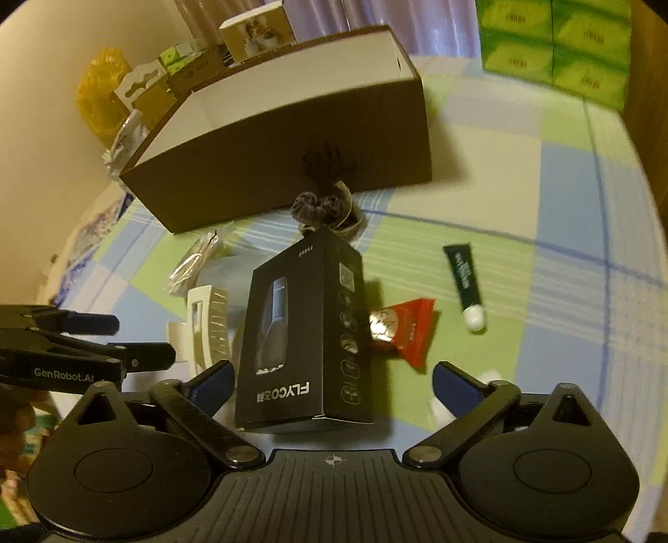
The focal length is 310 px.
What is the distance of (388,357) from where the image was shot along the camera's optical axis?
220 mm

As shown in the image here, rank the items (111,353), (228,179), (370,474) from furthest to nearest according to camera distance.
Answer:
(228,179) → (111,353) → (370,474)

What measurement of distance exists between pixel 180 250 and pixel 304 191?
178 mm

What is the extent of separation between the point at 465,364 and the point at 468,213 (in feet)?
0.47

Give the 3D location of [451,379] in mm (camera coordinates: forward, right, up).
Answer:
(113, 47, -35)

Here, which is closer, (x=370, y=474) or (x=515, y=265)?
(x=370, y=474)

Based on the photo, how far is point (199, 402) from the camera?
0.321 feet

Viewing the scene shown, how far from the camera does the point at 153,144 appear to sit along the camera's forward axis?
343mm

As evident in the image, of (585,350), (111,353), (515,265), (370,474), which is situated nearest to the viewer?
(370,474)

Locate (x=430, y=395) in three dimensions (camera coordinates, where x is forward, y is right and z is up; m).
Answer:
(0.198, 0.066, -0.072)

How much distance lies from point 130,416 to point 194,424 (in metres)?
0.02

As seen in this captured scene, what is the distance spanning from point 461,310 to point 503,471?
7.44 inches

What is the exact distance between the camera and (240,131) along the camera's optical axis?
25.0 centimetres

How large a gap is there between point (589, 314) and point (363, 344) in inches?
7.23

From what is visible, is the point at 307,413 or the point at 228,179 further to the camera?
the point at 228,179

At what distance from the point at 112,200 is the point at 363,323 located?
5.251 ft

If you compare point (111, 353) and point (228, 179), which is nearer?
point (111, 353)

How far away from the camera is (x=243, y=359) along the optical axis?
20.4 centimetres

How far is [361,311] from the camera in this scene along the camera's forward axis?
20.0 cm

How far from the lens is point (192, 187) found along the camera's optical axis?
31.1 cm

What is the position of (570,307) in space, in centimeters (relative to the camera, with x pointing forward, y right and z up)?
(19.3, 18.7, -1.4)

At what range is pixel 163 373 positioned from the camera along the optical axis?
10.58 inches

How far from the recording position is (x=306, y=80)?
41.2 centimetres
